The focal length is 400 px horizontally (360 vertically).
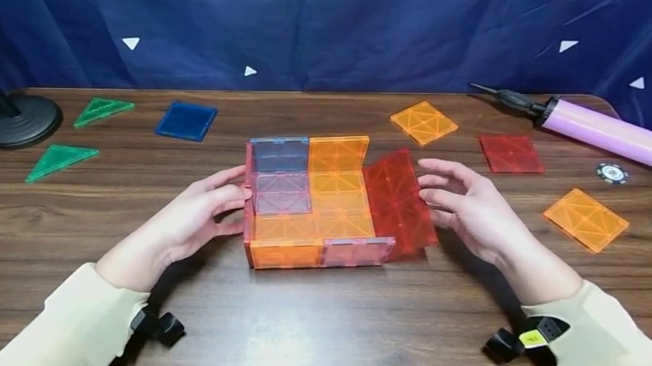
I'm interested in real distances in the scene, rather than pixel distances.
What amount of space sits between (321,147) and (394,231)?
148 millimetres

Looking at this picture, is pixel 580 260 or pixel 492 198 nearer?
pixel 492 198

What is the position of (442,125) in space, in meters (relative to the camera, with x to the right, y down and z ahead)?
(0.183, -0.100, 0.640)

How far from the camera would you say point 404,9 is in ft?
1.769

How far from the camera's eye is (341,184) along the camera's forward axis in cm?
55.3

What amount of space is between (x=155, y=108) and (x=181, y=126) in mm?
68

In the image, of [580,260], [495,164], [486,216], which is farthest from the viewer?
[495,164]

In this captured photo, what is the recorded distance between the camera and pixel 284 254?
1.451 ft

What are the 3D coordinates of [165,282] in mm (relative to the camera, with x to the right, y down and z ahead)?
(-186, 128, 452)

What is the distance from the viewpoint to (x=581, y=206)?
55.9cm

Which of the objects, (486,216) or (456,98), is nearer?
(486,216)

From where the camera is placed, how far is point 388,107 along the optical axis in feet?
2.139

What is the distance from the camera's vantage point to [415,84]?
26.29 inches

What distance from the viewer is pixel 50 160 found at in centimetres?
54.0

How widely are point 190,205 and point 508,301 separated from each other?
0.371 meters

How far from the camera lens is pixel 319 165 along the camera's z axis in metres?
0.555

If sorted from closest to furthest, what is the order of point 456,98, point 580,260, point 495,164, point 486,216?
point 486,216
point 580,260
point 495,164
point 456,98

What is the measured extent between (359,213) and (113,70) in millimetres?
461

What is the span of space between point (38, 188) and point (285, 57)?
1.333 ft

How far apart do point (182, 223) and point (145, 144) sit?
0.832 ft

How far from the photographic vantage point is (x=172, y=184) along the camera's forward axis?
0.537 meters

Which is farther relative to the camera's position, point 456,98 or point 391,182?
point 456,98

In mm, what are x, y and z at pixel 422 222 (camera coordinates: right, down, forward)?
(111, 50, 473)
